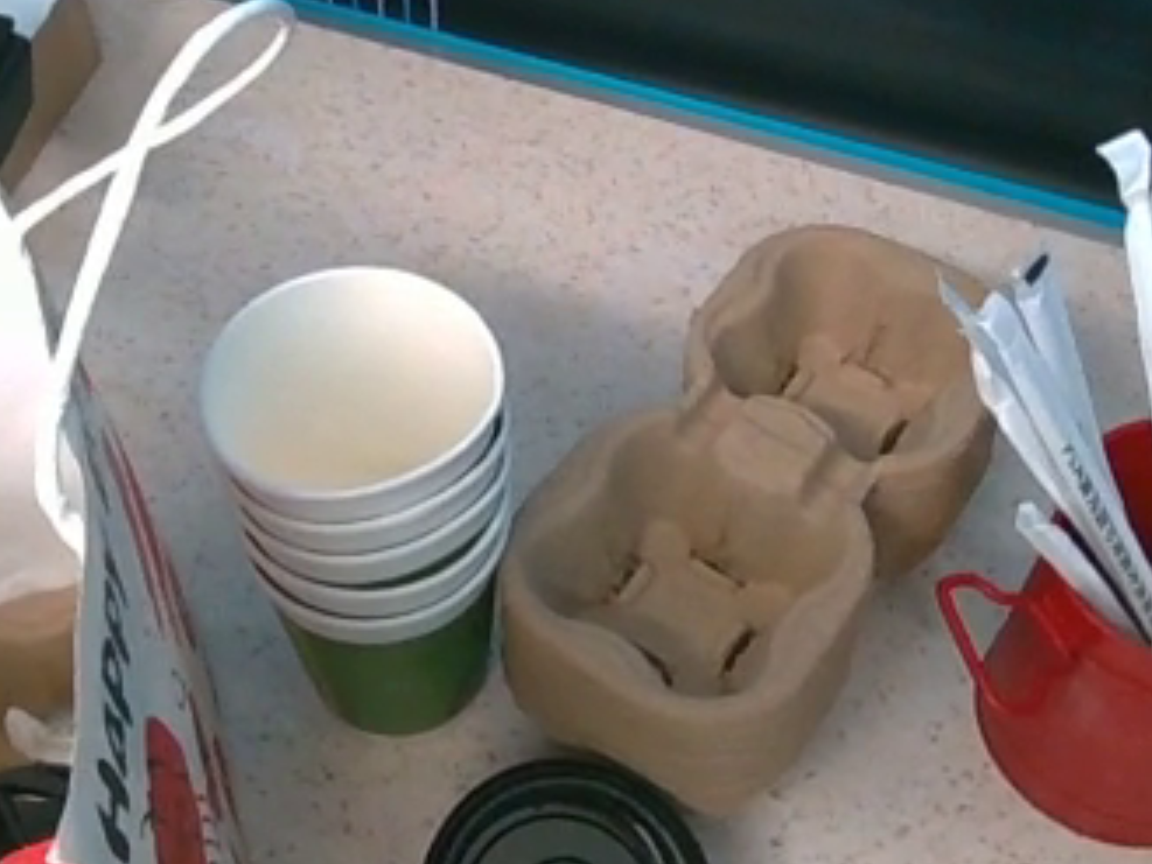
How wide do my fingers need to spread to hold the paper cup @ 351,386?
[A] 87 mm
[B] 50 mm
A
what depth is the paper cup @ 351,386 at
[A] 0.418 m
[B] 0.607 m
A
